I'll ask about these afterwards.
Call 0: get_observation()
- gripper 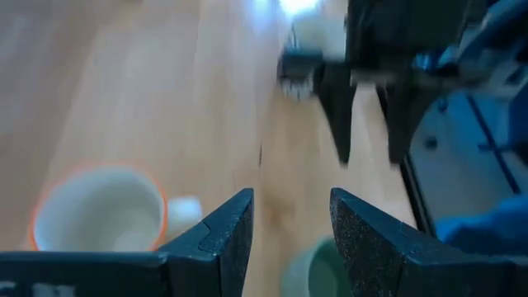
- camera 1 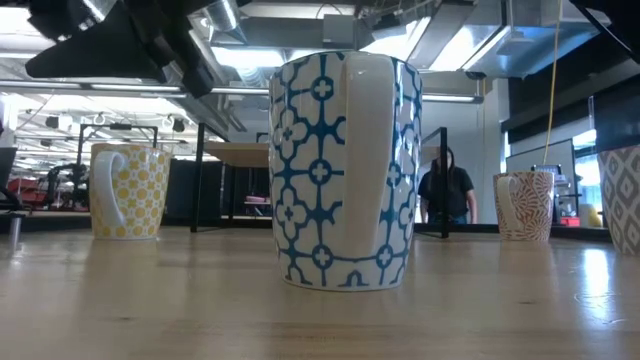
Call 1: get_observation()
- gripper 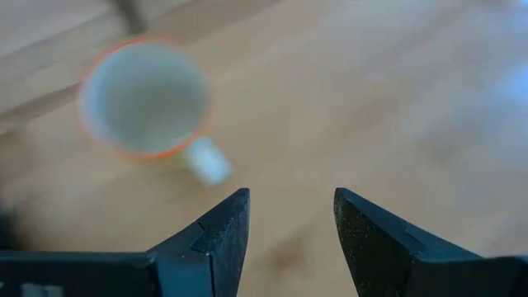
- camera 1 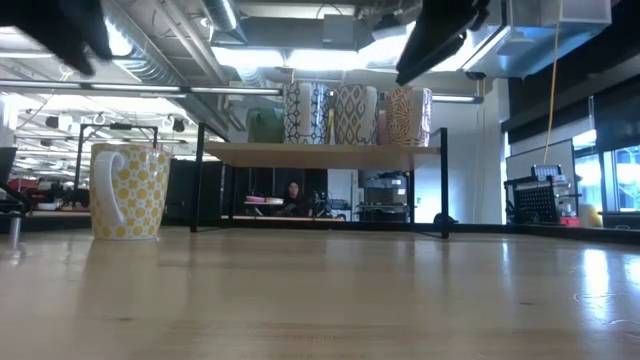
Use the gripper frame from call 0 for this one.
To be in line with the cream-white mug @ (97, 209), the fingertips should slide 16 centimetres left.
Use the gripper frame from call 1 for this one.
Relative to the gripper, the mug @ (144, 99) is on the left.
